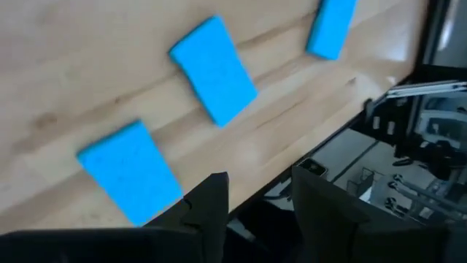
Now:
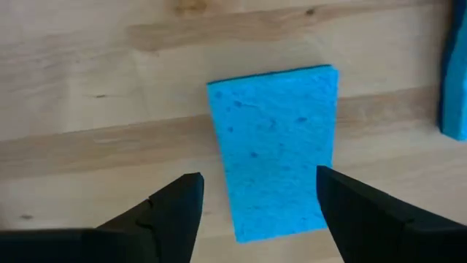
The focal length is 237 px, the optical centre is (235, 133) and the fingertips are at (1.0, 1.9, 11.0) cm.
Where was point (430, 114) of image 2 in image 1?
[205, 119]
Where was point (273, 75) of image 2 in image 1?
[111, 136]
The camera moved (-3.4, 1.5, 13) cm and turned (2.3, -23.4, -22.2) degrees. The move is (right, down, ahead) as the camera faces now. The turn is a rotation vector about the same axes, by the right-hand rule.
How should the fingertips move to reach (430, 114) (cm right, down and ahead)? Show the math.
Match in image 1: (205, 119)
Lens distortion: small
With the camera's turn undone = (205, 119) rotated by (-2.3, 23.4, 22.2) degrees = (307, 137)
Shift in x = 307 − 430 = -123 px
Pixels from centre = 307 − 235 = 72 px
Depth = (focal length × move right − pixels from centre × move ahead) / shift = (237 × (-3.4) − 72 × 13) / (-123) = (-805.8 − 936) / (-123) = -1741.8 / (-123) = 14.2 cm
Right of the camera ≈ 11.9 cm
Down from the camera ≈ -1.2 cm
From the fingertips = (right, down, depth) − fingertips = (11.9, -1.2, 14.2) − (1.0, 1.9, 11.0) = (10.9, -3.1, 3.2) cm
If I closed now, would that point be between the fingertips? no
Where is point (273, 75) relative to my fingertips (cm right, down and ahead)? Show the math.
Match in image 1: (111, 136)
Lens distortion: small
With the camera's turn undone = (111, 136) rotated by (-2.3, 23.4, 22.2) degrees = (221, 120)
Shift in x = 221 − 273 = -52 px
Pixels from centre = 221 − 235 = -14 px
Depth = (focal length × move right − pixels from centre × move ahead) / shift = (237 × (-3.4) − (-14) × 13) / (-52) = (-805.8 − (-182)) / (-52) = -623.8 / (-52) = 12.0 cm
Right of the camera = (x − centre x) × depth / focal length = (273 − 235) × 12.0 / 237 = 1.9 cm
Down from the camera = (y − centre y) × depth / focal length = (75 − 133) × 12.0 / 237 = -2.9 cm
From the fingertips = (right, down, depth) − fingertips = (1.9, -2.9, 12.0) − (1.0, 1.9, 11.0) = (0.9, -4.8, 1.0) cm
If I closed now, would that point be between the fingertips? no
